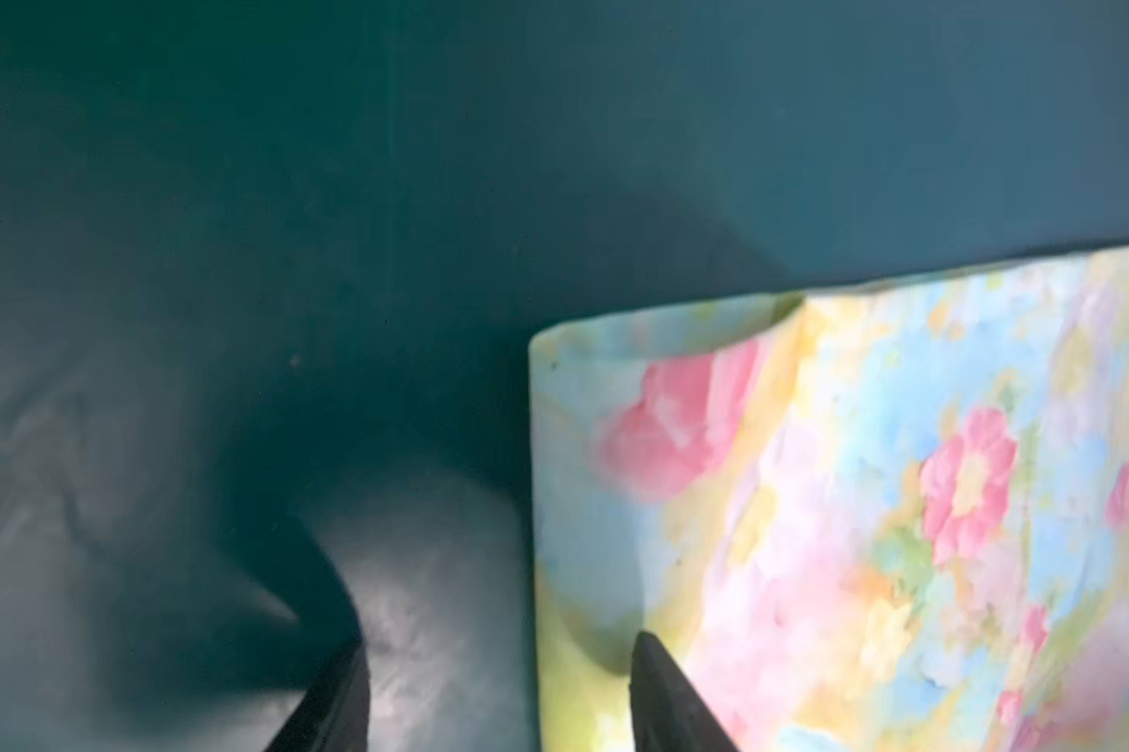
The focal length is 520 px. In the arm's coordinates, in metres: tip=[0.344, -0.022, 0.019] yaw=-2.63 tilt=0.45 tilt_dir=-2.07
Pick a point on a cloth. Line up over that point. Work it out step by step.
Cloth: pixel (909, 496)
Where the gripper would land: (476, 605)
Offset right in the picture ≈ 0.121 m
Offset up in the picture ≈ 0.002 m
Picture right, in the arm's axes = (cos(yaw), sin(yaw)) = (cos(-2.63), sin(-2.63)) = (-0.872, -0.490)
Picture up, in the arm's axes = (-sin(yaw), cos(yaw)) = (0.490, -0.872)
Move = offset right × picture right + offset up × picture up = 0.121 × (-0.872, -0.490) + 0.002 × (0.490, -0.872) = (-0.105, -0.061) m
New position = tip + move = (0.344, -0.022) + (-0.105, -0.061) = (0.239, -0.083) m
Length of the move = √((-0.105)² + (-0.061)²) = 0.121 m
Lined up before the move (within 0.02 m)? 0.121 ≥ 0.02, so no
